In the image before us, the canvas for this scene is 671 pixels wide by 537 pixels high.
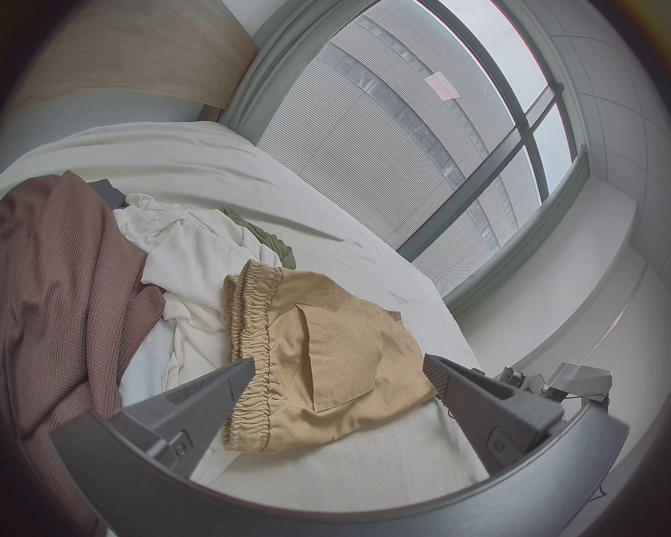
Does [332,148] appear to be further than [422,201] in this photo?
No

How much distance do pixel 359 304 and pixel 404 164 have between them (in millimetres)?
1139

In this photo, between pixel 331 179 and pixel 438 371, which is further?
pixel 331 179

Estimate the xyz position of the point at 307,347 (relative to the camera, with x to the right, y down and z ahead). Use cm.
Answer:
(-2.9, 8.2, 18.1)

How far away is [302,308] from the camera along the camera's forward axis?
202 mm

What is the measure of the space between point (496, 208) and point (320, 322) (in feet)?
6.109

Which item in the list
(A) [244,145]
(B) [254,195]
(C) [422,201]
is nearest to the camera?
(B) [254,195]

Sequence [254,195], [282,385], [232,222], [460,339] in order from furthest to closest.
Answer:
[460,339] → [254,195] → [232,222] → [282,385]

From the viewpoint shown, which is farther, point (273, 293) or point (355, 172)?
point (355, 172)

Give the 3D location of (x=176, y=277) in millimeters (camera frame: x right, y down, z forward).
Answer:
(-147, 7, 135)

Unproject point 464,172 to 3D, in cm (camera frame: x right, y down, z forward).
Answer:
(101.1, -75.4, 111.3)

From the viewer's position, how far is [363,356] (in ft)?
0.763

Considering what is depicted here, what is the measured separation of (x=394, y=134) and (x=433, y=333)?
1152 millimetres

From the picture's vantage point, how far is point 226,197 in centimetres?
33.3

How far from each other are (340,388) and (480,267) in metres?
1.919

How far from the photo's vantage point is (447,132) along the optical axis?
94.2cm

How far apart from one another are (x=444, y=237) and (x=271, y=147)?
1.423m

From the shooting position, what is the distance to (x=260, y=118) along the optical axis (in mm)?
753

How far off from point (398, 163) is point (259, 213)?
107.9 cm

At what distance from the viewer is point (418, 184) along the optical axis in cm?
116.1

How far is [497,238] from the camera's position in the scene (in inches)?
54.72

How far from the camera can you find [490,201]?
118.0 centimetres

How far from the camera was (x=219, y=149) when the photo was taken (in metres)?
0.494
